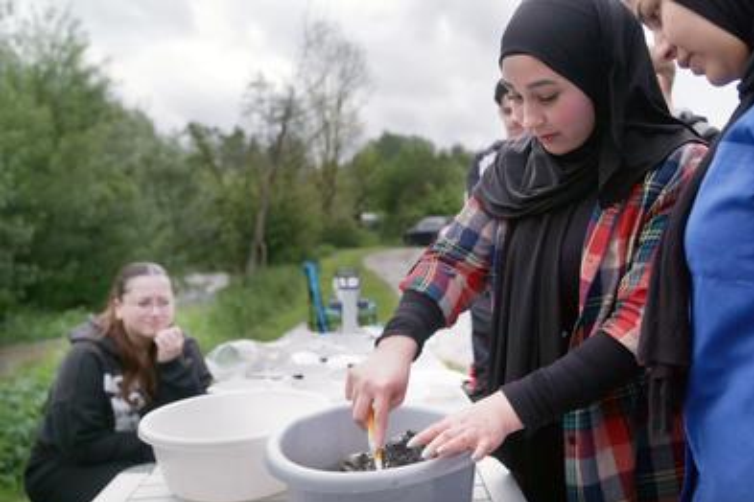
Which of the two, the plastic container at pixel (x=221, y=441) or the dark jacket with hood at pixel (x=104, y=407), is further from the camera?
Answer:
The dark jacket with hood
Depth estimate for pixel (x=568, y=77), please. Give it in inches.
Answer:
~73 inches
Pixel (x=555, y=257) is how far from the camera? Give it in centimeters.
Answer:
~192 centimeters
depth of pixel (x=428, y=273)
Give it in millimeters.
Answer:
~2017 millimeters
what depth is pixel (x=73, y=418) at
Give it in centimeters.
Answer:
~289 centimeters
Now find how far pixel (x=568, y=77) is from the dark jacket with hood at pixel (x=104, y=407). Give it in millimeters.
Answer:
~1817 millimeters
